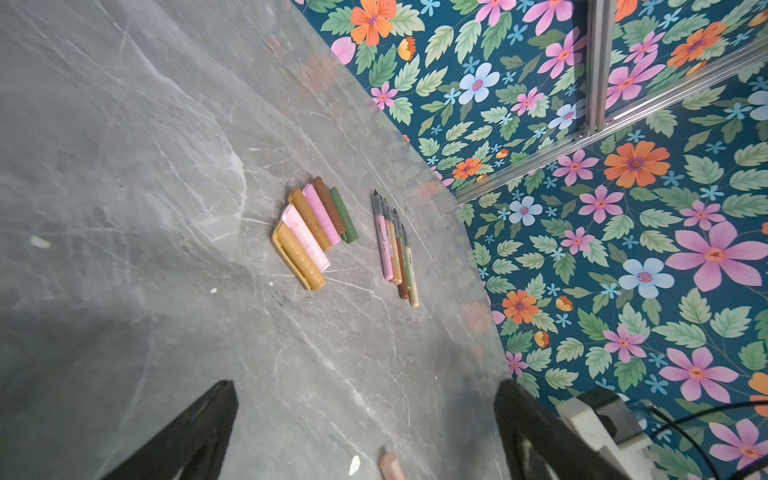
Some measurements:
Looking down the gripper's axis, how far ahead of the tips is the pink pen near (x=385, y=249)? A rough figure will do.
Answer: 9 in
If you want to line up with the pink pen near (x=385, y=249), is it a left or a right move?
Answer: right
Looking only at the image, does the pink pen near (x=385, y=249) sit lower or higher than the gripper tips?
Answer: higher
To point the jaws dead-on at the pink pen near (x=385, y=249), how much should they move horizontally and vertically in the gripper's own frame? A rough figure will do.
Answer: 1 in to the right, then 3 in down
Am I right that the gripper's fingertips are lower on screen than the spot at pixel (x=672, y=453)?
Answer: no
